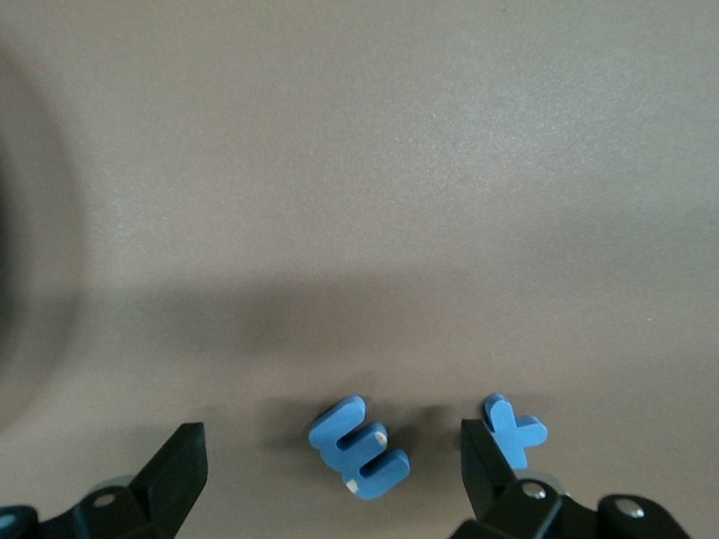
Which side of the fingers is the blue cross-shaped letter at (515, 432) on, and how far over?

6.7 cm right

